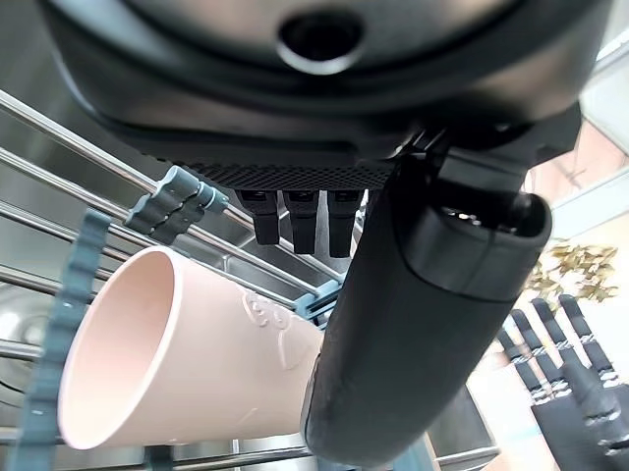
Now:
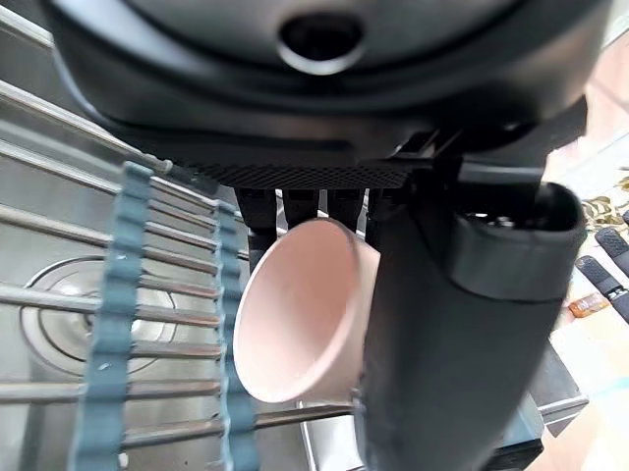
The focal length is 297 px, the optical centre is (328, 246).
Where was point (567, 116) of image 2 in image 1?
on the gripper
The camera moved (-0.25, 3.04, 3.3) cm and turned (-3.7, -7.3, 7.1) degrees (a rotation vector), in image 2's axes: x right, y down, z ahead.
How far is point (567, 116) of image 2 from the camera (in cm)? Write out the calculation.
Match in image 1: it moves with the camera, so can't triangulate
Depth by eye ≈ 5.4 cm
